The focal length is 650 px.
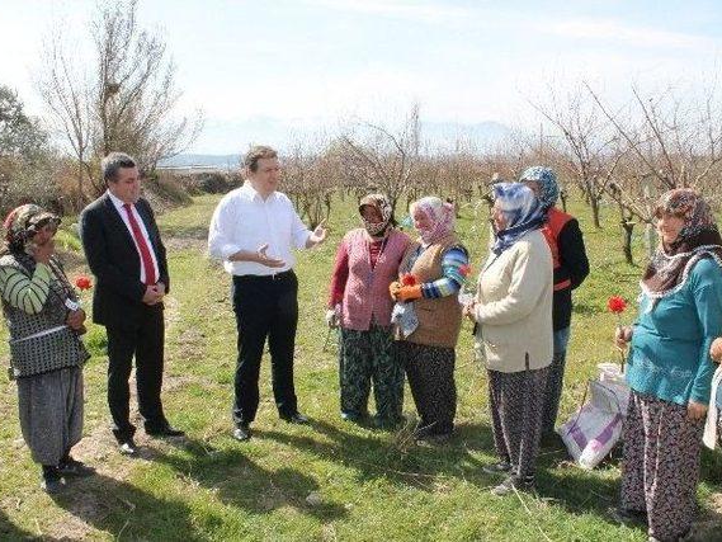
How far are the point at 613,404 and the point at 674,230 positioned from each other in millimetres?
1362

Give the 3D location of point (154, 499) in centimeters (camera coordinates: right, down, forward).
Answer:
(-118, 131, 374)

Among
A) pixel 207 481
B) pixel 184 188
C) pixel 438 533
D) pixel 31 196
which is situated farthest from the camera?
pixel 184 188

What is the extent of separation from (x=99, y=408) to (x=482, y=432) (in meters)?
3.03

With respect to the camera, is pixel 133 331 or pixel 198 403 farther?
pixel 198 403

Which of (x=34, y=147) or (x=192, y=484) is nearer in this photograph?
(x=192, y=484)

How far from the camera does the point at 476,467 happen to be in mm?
4039

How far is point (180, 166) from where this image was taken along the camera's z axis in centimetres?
4112

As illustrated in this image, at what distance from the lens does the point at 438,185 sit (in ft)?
93.3

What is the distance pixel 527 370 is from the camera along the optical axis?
3.48m

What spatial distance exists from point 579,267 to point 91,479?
10.6ft

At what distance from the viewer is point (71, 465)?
158 inches

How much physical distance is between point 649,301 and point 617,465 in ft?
4.50

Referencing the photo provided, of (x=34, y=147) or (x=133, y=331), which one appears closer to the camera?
(x=133, y=331)

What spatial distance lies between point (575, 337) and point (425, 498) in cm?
414

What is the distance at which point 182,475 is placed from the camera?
4.04 metres

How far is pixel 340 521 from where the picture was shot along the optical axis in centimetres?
356

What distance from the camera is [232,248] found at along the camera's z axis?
4193 mm

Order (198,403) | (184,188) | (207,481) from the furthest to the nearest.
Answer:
(184,188), (198,403), (207,481)

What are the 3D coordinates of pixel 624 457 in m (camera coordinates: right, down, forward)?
(1.36, 0.96, 3.34)

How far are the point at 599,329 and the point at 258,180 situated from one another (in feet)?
16.3

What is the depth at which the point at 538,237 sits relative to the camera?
11.0 ft

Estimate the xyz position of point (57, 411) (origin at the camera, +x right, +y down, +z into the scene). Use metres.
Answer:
(-1.72, 0.80, 3.73)
